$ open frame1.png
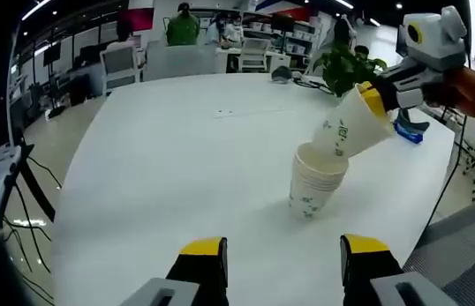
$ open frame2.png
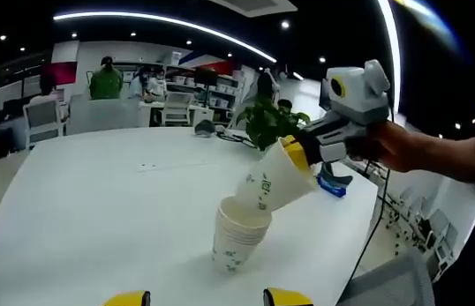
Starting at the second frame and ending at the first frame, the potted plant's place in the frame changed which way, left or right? Right
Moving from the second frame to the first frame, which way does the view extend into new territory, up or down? Down
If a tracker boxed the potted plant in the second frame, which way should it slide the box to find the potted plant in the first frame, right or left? Right
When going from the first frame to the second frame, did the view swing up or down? Up
